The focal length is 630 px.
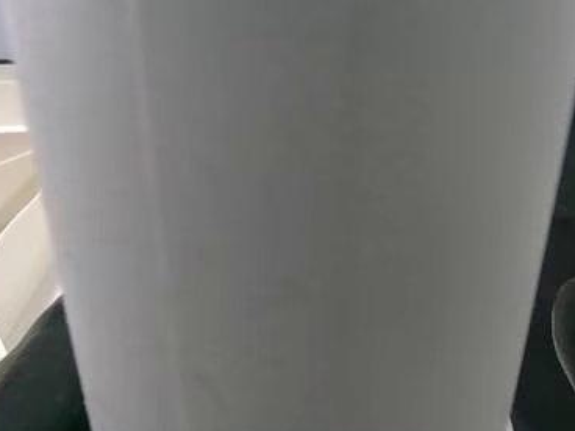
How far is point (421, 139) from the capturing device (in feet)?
0.151

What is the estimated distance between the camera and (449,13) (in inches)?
1.70

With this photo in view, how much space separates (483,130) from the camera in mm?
47

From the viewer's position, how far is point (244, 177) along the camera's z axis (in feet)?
0.151

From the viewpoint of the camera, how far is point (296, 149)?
0.147ft

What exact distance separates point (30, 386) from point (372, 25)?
0.049 meters

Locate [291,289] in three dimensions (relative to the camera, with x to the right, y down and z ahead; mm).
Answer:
(0, 6, 49)

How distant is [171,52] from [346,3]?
1.3 cm

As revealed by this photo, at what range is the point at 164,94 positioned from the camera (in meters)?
0.046

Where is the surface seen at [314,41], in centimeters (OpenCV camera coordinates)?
(0.2, -1.2, 4.3)

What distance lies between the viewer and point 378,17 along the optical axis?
0.139 ft

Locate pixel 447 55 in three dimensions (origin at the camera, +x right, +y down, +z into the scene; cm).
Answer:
(1.1, -1.1, 4.4)

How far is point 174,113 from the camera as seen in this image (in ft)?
0.150

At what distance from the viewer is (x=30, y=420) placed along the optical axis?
6.1 cm
